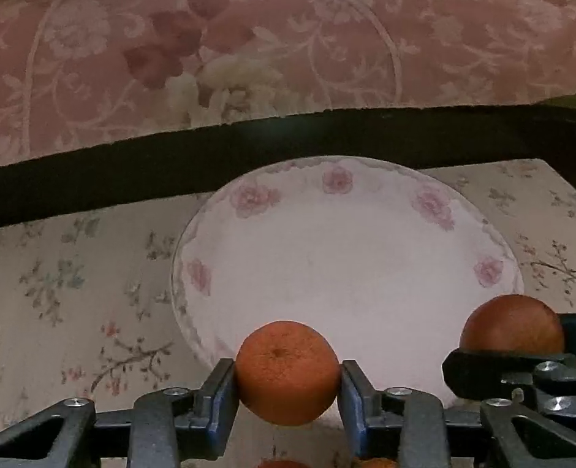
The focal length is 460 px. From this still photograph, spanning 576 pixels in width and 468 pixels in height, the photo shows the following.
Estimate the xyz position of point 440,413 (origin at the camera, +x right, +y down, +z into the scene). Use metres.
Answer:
(0.034, 0.039, 0.092)

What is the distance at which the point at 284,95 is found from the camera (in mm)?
281

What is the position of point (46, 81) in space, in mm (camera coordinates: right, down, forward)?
(-150, -97, 246)

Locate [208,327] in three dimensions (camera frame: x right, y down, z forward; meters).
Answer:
(-0.037, 0.043, 0.207)

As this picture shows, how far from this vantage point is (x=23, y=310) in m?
0.24

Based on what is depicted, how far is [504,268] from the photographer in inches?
9.01

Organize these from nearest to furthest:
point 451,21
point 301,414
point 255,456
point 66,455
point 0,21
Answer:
point 66,455, point 301,414, point 255,456, point 0,21, point 451,21

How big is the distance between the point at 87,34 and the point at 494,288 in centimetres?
27.7

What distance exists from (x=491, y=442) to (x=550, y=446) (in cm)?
1.3

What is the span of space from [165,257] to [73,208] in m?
0.09

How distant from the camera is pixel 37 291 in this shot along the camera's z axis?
0.25 meters

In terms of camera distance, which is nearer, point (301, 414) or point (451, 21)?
point (301, 414)

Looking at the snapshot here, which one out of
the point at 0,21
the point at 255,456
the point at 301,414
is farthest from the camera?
the point at 0,21

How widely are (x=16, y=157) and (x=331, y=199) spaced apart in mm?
208

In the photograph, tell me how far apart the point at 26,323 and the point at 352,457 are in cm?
19.2

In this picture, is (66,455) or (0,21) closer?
(66,455)

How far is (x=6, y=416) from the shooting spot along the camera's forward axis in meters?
0.19

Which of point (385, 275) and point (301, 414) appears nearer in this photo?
point (301, 414)

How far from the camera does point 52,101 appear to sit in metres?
0.25

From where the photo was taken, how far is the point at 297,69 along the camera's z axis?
276 millimetres

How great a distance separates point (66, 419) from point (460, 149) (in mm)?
326

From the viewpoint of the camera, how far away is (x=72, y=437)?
76 mm

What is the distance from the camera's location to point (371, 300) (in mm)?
245
